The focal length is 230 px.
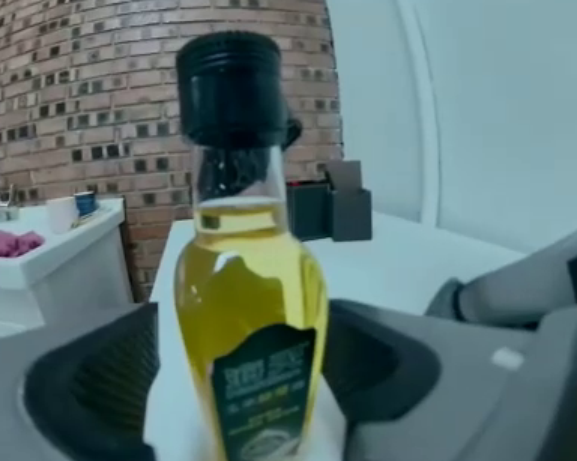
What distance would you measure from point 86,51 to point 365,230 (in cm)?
100.8

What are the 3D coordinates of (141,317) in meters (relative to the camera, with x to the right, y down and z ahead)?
(-0.050, 0.033, 0.069)

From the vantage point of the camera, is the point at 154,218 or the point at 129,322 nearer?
the point at 129,322

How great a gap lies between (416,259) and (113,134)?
2.860 ft

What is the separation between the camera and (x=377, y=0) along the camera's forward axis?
473 mm

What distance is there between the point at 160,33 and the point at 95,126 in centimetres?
39.9

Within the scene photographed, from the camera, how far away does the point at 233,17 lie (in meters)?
0.566

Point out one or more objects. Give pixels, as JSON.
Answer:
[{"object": "upright bottle", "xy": [251, 322]}]

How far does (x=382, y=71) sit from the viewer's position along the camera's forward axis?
576mm

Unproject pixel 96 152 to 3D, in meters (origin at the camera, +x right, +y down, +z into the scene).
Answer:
(-0.622, -0.244, 0.540)

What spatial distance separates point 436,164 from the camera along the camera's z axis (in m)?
0.502

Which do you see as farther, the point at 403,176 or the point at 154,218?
the point at 154,218

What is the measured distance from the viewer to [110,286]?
0.538 meters

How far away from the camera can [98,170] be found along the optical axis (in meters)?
0.559

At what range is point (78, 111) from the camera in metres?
0.472

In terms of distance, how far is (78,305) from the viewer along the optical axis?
36.3cm

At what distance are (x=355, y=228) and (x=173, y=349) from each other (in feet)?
1.238

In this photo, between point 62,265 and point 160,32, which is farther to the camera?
point 160,32
